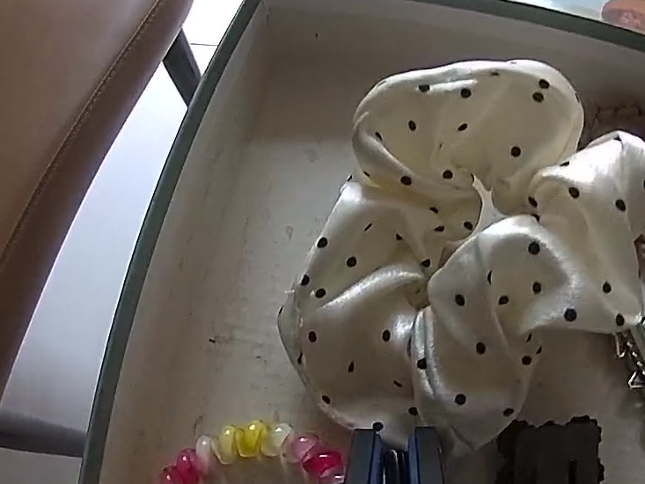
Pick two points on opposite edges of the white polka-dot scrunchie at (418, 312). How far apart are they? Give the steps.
Physical size ≈ 7.2 cm
Edge pixels: (335, 203), (640, 320)
Apparent size = √((640 - 335)² + (320 - 203)²) = 327 px
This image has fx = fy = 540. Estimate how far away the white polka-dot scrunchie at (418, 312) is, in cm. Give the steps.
Depth = focal length · physical size / apparent size = 540 · 7.2 / 327 = 11.9 cm
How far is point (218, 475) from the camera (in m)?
0.129
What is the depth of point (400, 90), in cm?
11.7
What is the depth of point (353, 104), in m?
0.163
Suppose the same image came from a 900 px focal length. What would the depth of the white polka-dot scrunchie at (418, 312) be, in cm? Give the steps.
Depth = focal length · physical size / apparent size = 900 · 7.2 / 327 = 19.8 cm
